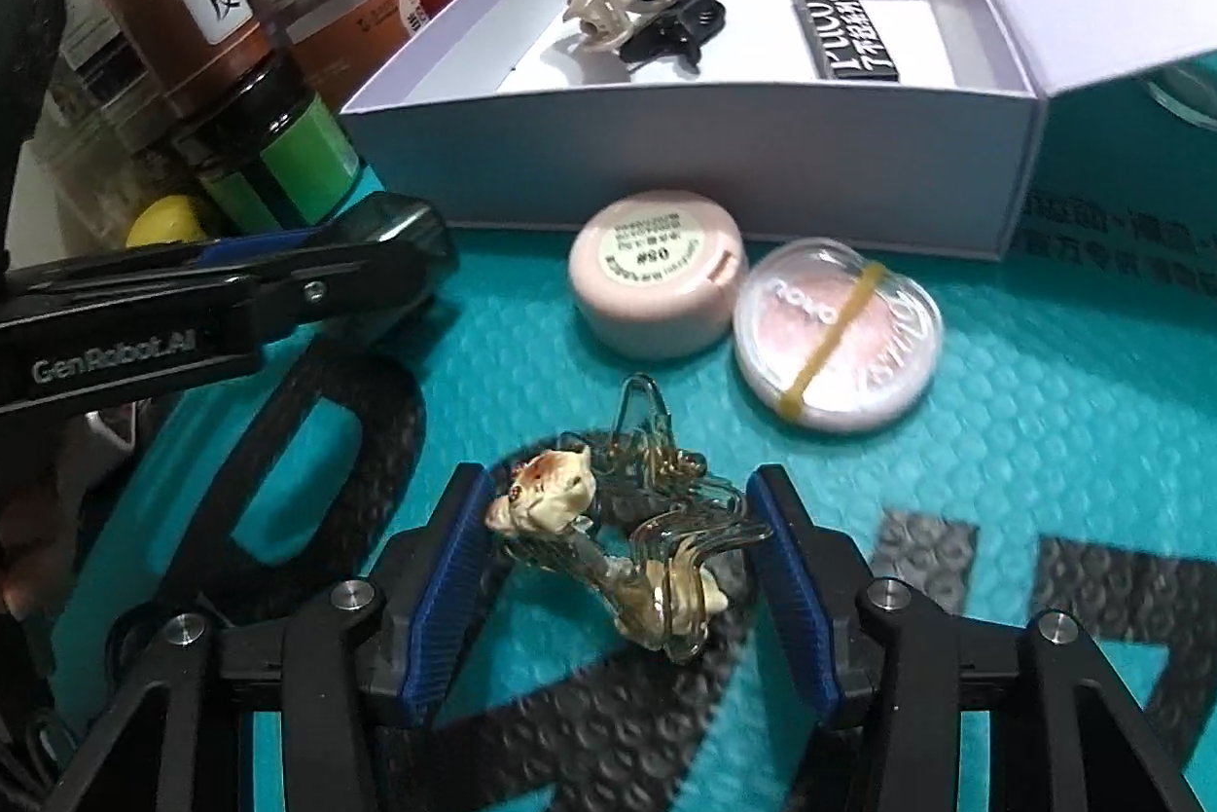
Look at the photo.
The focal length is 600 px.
Query: Would the lens need a longer focus distance for the pink round compact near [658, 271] than for the black clip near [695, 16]?
Result: no
Query: If y coordinates were measured upward from the bottom edge of the photo, which of the pink round compact or the black clip would have the smaller y?
Result: the pink round compact
Query: Starting at the camera, which would the arm touch after the shorter straight move, the black clip or the pink round compact?
Result: the pink round compact
